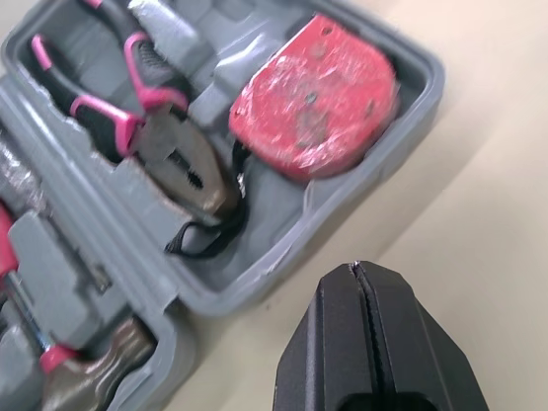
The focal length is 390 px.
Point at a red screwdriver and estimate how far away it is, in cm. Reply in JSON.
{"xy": [80, 387], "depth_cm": 14.0}
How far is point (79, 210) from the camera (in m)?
0.16
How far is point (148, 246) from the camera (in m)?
0.15
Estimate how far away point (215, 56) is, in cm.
17.2
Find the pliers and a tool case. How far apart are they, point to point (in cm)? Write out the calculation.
Pliers: at (176, 155), depth ≈ 15.6 cm
Tool case: at (113, 222), depth ≈ 15.4 cm
Gap across the image ≈ 3.6 cm
Depth gap = 15.6 - 15.4 = 0.2 cm
Distance = √(gap across the image² + depth gap²) = √(3.6² + 0.2²) = 3.6 cm
